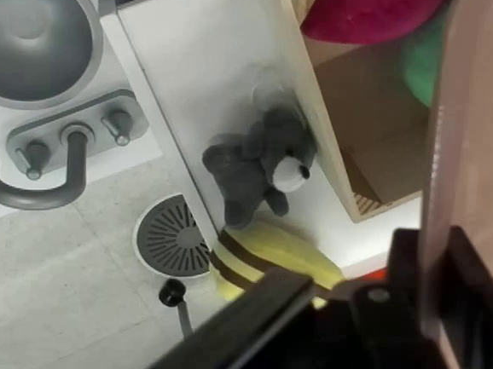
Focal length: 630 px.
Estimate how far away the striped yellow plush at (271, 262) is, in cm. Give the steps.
Real size ≈ 7.6 cm
Edge pixels: (210, 258), (337, 267)
Size in pixels = √((337 − 210)² + (267 − 258)²) = 127 px
Distance from the camera = focal length × real size / size in pixels = 630 × 7.6 / 127 = 37.7 cm
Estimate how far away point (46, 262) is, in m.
1.328
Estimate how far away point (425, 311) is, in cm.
12.5
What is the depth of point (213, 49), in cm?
32.3
